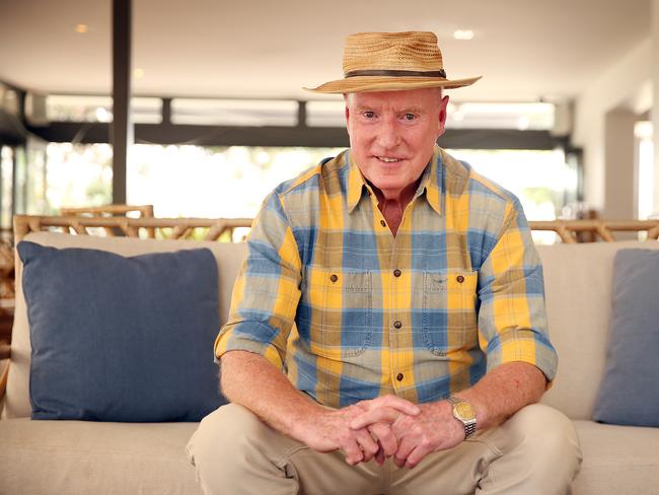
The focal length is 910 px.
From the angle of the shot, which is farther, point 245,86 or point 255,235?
point 245,86

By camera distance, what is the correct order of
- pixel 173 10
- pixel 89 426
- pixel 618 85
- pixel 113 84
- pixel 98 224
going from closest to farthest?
pixel 89 426 → pixel 98 224 → pixel 113 84 → pixel 173 10 → pixel 618 85

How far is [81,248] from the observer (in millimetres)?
2297

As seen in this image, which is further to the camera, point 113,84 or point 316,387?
point 113,84

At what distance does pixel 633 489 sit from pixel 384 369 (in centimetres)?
54

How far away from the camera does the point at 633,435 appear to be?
198cm

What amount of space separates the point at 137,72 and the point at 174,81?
2.16 feet

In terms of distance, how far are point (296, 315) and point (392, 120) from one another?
17.3 inches

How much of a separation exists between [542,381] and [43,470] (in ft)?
3.33

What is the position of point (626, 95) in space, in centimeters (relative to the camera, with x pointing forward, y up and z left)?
(974, 163, -319)

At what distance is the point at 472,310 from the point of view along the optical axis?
5.91 feet

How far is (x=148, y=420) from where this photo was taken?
214 centimetres

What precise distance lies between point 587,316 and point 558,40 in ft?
23.9

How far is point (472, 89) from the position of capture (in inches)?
462

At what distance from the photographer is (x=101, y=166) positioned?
12.9 metres

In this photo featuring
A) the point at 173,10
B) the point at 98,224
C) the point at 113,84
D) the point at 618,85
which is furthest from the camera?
the point at 618,85

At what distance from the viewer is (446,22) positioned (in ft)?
28.0

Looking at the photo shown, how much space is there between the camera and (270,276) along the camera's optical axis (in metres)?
1.75

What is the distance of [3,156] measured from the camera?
1167 cm

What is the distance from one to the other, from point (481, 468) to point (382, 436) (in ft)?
0.85

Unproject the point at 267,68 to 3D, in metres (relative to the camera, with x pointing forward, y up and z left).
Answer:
(10.66, 2.10, 0.73)

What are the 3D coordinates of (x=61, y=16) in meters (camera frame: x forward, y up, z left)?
(8.50, 2.16, 2.51)

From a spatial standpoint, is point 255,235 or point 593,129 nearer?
point 255,235
